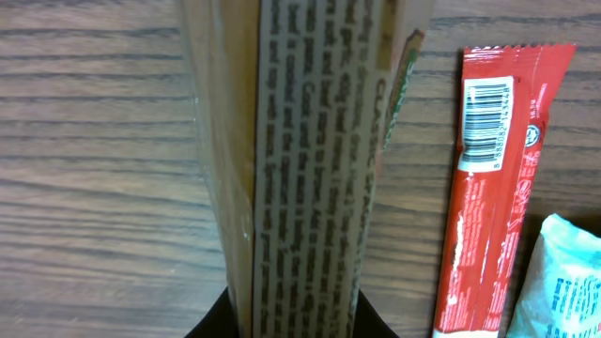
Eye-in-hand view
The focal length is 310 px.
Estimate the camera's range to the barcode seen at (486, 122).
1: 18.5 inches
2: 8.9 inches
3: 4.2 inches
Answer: 3
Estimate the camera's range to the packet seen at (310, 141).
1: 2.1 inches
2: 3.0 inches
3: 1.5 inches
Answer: 1
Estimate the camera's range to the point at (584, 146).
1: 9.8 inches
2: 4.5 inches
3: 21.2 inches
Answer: 2
